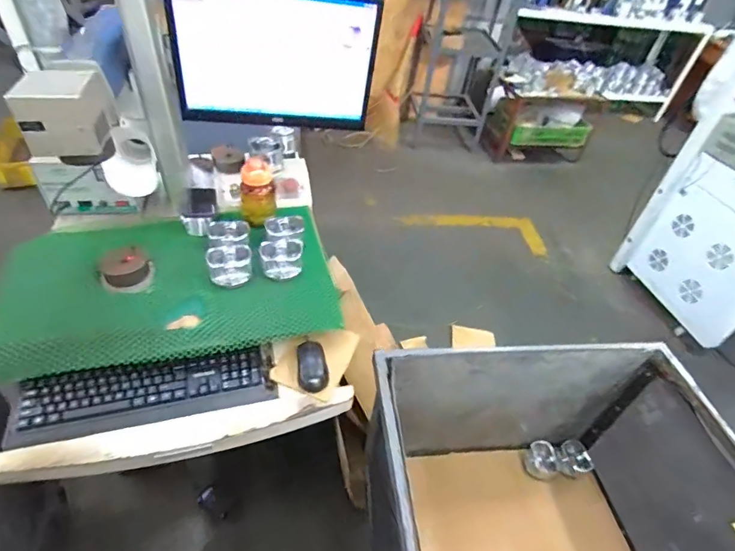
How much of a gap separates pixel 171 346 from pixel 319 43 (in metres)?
0.734

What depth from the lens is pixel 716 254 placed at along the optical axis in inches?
76.13

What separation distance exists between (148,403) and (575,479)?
1.190 metres

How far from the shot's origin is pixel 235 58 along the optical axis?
3.379ft

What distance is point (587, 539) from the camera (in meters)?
1.225

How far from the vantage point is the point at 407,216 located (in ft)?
8.368

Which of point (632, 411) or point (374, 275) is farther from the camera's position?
point (374, 275)

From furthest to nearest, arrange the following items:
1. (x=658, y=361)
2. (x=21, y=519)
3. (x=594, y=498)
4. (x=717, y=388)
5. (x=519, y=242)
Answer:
(x=519, y=242)
(x=717, y=388)
(x=594, y=498)
(x=658, y=361)
(x=21, y=519)

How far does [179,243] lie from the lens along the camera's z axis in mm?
1040

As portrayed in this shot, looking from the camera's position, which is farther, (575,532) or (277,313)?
(575,532)

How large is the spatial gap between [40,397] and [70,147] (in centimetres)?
46.9

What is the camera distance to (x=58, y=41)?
109.4cm

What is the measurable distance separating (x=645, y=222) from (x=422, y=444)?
182.1 centimetres

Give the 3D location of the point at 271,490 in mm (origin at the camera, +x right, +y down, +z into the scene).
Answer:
(-310, 697, 1389)

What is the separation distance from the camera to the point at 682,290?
2105 mm

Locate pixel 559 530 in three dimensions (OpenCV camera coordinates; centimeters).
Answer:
(56.2, 74.7, 125.8)

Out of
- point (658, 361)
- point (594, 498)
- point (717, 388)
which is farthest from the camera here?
point (717, 388)

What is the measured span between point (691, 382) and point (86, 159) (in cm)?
136.9

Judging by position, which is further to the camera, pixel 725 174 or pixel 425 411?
pixel 725 174

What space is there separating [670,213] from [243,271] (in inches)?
85.43

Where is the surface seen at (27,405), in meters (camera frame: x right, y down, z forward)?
(-0.630, 0.241, 0.796)

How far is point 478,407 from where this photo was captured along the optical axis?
1.154 metres

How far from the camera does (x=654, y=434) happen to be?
1140mm
